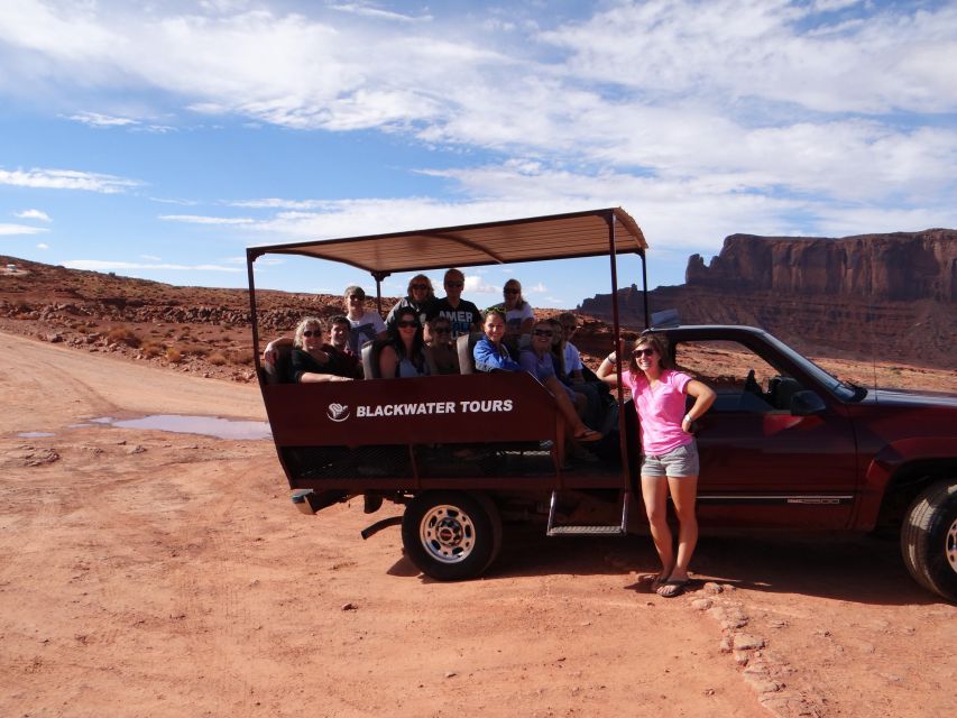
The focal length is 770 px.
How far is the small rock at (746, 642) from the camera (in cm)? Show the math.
Endpoints: (732, 642), (764, 642)
True size ~ 17.0 cm
Apparent size = 764 - 732 = 32 px
Depth = focal length * true size / apparent size = 770 * 17.0 / 32 = 409.1 cm
